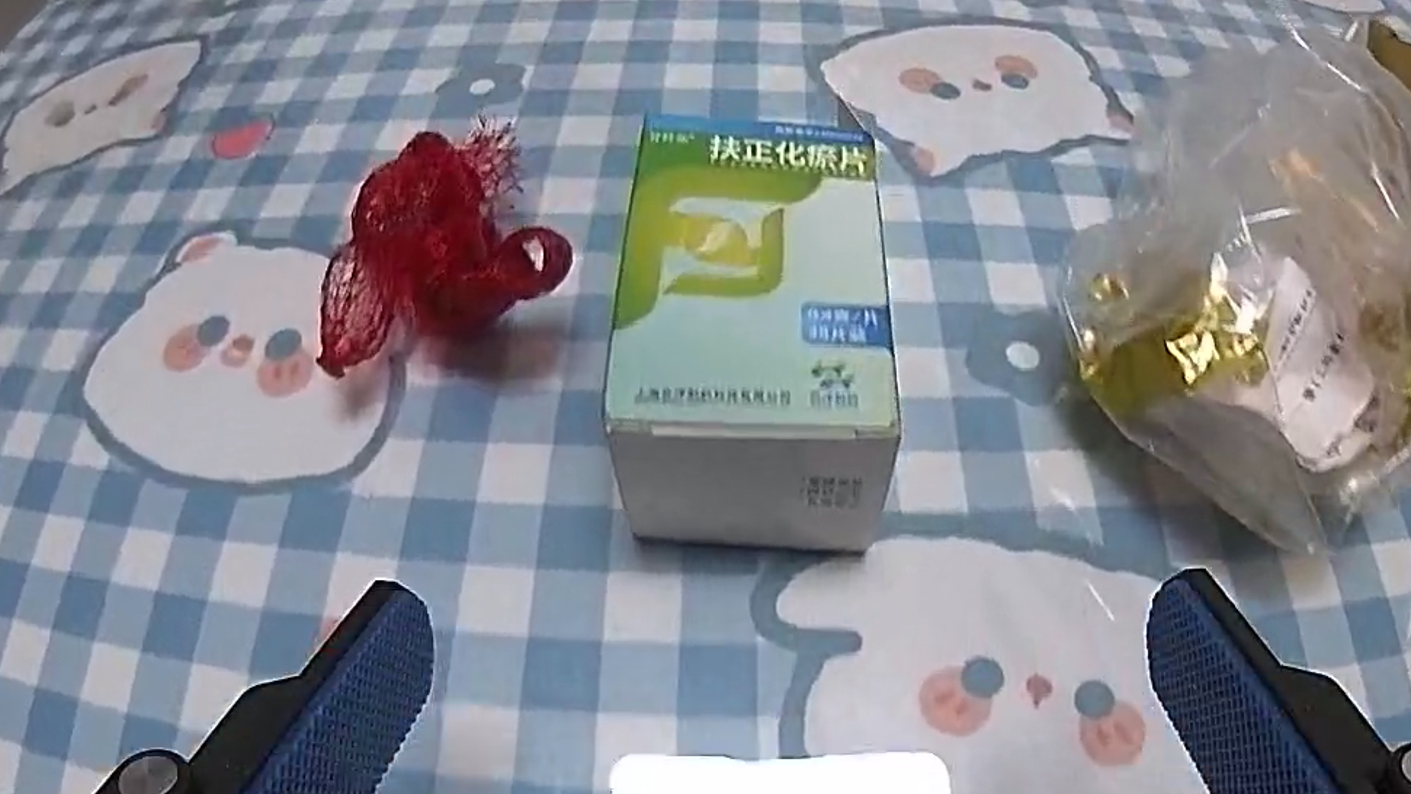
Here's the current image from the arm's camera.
[request] When you look at this photo, can you tell me which of the two, the green-and-white medicine box or the blue-and-white checked tablecloth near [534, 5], is positioned farther away from the camera that took it?
[reply] The blue-and-white checked tablecloth is further away.
[request] What is the longest dimension of the green-and-white medicine box? Roughly is fine.
[reply] 0.08 m, roughly.
[request] Would the green-and-white medicine box go between two walls 0.11 m apart? Write 1 for yes and 0 for no.
[reply] 1
[request] From the blue-and-white checked tablecloth, how far is the green-and-white medicine box near [754, 325]? Roughly is fine.
[reply] They're about 0.22 m apart.
